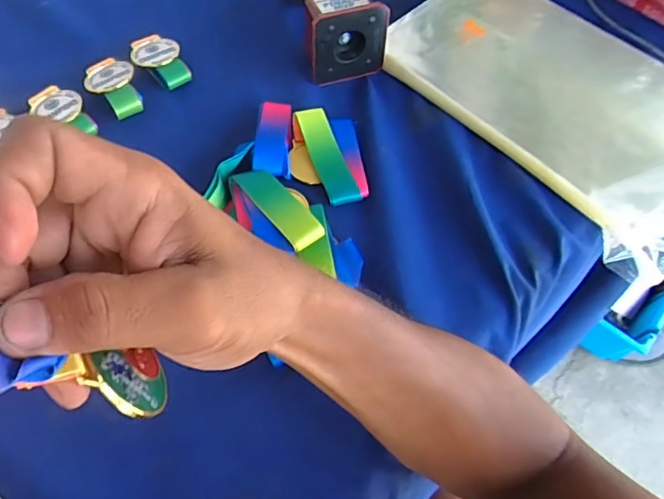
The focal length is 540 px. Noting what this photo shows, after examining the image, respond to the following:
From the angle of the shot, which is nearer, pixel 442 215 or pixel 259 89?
pixel 442 215

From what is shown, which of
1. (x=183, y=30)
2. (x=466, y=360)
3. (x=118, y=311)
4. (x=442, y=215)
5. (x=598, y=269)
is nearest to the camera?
(x=118, y=311)

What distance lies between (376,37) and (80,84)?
0.938 ft

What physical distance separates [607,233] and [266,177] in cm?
27.2

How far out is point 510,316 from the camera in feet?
1.333

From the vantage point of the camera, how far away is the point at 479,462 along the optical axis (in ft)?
1.003

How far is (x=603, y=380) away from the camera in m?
1.269

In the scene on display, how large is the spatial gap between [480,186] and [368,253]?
4.51 inches

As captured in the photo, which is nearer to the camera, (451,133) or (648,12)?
(451,133)

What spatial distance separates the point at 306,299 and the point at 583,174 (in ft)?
1.050

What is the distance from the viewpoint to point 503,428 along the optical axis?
0.299m

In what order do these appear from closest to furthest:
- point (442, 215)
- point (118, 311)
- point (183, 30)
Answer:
point (118, 311), point (442, 215), point (183, 30)

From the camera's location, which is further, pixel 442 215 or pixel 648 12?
pixel 648 12

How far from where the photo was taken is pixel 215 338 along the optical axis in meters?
0.177

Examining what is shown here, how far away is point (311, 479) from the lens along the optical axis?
320 mm

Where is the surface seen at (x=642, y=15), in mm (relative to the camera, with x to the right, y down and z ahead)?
(309, -235, 564)

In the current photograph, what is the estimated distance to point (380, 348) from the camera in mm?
264

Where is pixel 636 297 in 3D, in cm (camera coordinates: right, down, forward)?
(63.4, 9.9, 119.9)

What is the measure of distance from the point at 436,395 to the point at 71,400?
0.179m

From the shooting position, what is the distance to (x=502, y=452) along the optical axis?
0.302 metres

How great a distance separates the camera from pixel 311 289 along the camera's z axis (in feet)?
0.737

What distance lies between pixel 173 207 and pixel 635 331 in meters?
1.371

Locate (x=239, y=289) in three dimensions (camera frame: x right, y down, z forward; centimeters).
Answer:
(-3.3, 1.4, 18.6)
